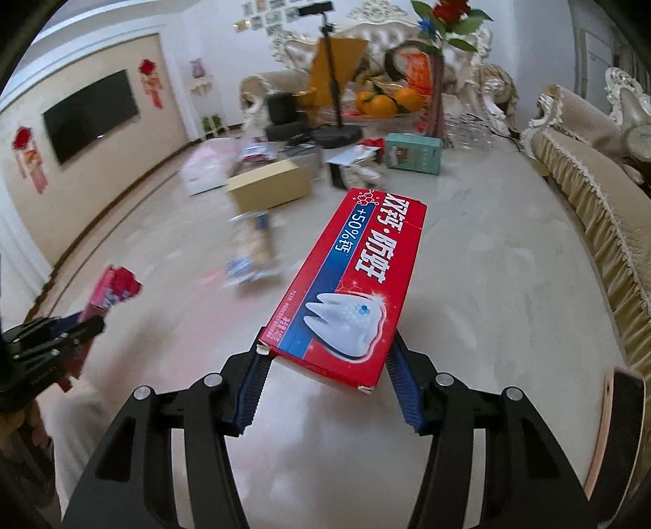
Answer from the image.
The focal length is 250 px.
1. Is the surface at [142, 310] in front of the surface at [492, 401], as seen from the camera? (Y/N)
N
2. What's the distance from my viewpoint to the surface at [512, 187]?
0.304 m
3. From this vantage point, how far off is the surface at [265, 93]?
1.283 m
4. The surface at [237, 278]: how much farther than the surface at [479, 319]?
0.046 m
